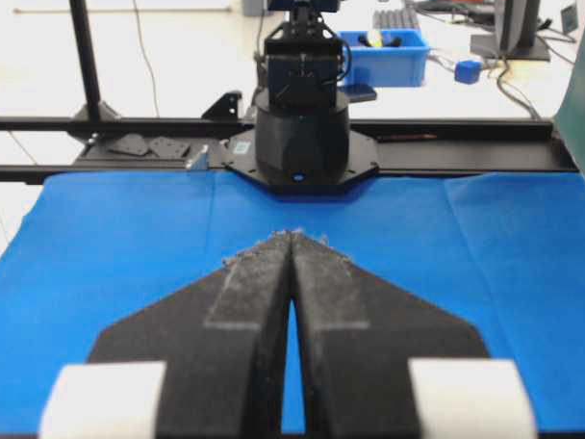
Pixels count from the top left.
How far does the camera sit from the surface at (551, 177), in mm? 837 millimeters
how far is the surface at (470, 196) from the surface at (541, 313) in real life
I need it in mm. 223 millimeters
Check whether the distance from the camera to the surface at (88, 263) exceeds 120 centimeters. no
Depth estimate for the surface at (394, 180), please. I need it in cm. 81.3 centimeters
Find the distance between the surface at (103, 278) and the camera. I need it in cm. 61.6 centimeters
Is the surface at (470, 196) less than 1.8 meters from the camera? yes
